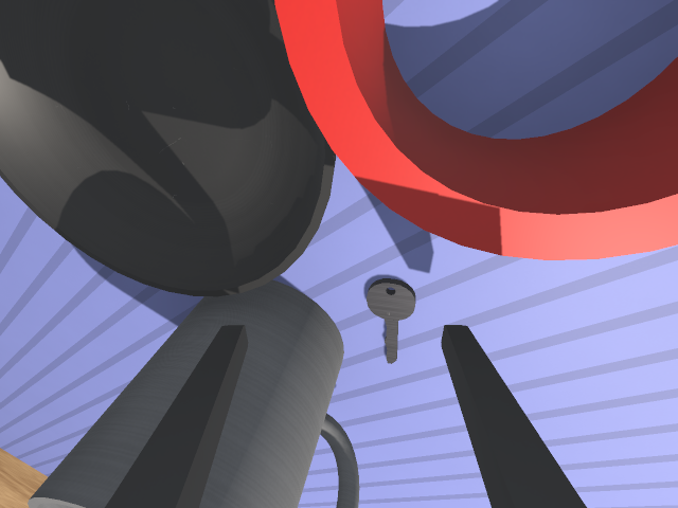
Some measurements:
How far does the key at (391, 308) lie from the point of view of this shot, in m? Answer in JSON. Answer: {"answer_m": 0.148}
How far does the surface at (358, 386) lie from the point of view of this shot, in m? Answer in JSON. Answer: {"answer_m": 0.189}
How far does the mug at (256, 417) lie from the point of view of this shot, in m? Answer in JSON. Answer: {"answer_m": 0.115}
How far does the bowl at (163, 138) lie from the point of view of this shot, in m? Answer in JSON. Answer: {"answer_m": 0.129}
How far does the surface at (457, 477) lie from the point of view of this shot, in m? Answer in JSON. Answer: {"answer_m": 0.215}
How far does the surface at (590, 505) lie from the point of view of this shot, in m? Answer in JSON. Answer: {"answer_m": 0.196}
